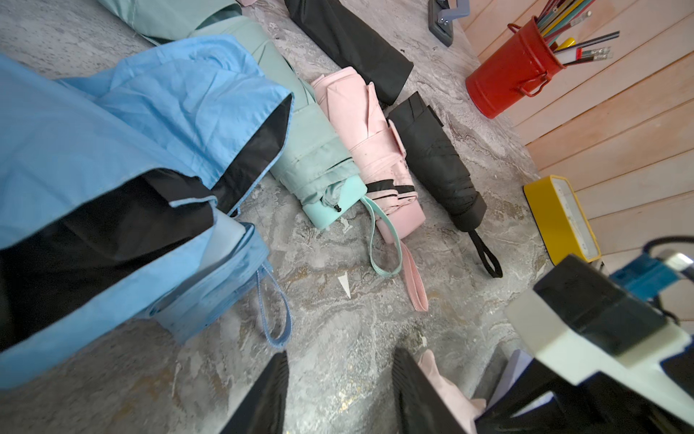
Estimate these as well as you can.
Operator: Which is at a greater distance from the camera, pixel (146, 73) or pixel (406, 338)? Answer in a sentence.
Robot: Of pixel (146, 73) and pixel (406, 338), the more distant from the viewpoint is pixel (406, 338).
Operator: Now determine: pixel (620, 79) or pixel (363, 74), which is farther from the camera? Answer in a sentence.
Robot: As for pixel (620, 79) and pixel (363, 74), the farther away is pixel (620, 79).
Operator: How far away does pixel (333, 269) sit from the point where this was shot (millimeters)? Tell me briefly.
Robot: The depth at pixel (333, 269) is 198 mm.
Operator: Need depth of pixel (144, 160) from the camera. Use millimeters. Answer in a sentence.
Robot: Relative to the camera, pixel (144, 160) sits at a depth of 96 mm.
Operator: What depth does the camera see pixel (273, 138) at (millimeters)? Tell me briefly.
Robot: Measured from the camera, pixel (273, 138) is 156 mm away.
